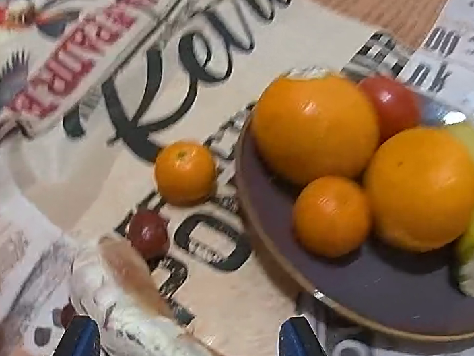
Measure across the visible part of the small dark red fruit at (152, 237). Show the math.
Physical span ≈ 2.5 cm
Endpoints: (131, 217), (167, 251)
Span in pixels = √((167 - 131)² + (251 - 217)²) = 50 px
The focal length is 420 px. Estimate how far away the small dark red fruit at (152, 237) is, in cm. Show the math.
Distance = focal length · physical span / span in pixels = 420 · 2.5 / 50 = 21.0 cm
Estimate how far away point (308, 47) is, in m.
0.324
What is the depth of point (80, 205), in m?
0.237
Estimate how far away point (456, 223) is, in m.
0.161
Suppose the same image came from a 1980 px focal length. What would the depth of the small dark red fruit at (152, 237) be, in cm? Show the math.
Distance = focal length · physical span / span in pixels = 1980 · 2.5 / 50 = 99.0 cm
